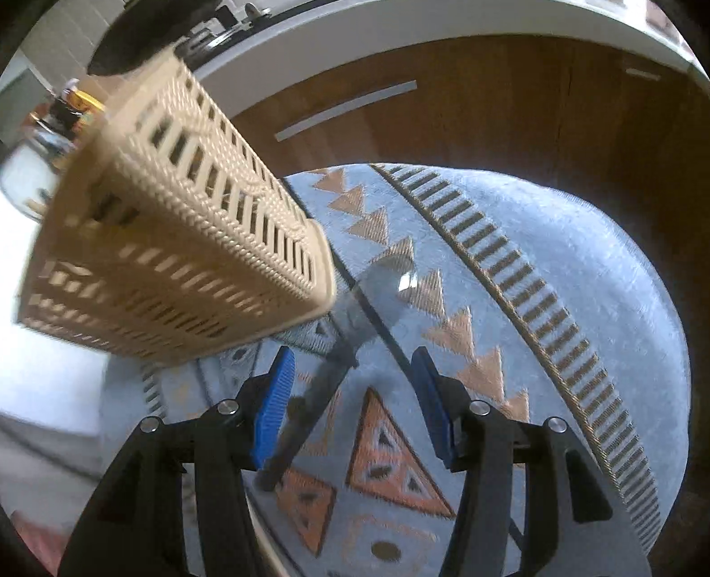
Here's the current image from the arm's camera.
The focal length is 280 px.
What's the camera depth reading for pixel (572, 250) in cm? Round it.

13

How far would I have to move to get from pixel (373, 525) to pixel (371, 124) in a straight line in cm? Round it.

33

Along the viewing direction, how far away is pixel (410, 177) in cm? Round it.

18

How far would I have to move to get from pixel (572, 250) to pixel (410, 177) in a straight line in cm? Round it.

12

